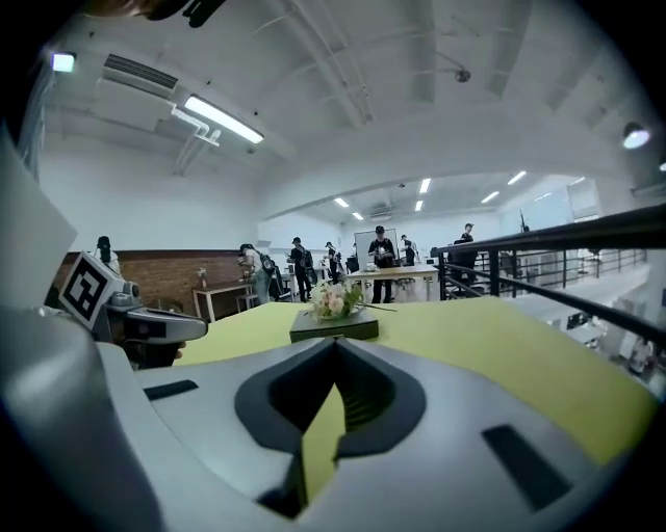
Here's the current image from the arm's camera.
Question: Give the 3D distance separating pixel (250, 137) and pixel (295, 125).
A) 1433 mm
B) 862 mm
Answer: B

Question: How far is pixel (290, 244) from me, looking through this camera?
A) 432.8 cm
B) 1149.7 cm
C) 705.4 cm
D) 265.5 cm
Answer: A

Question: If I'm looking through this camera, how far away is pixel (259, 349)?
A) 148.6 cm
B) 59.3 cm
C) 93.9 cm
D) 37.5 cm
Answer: D

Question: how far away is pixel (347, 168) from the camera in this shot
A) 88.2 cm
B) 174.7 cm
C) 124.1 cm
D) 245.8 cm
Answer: D

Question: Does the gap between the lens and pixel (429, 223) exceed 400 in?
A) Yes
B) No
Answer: B

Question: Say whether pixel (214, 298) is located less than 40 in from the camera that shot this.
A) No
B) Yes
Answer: A

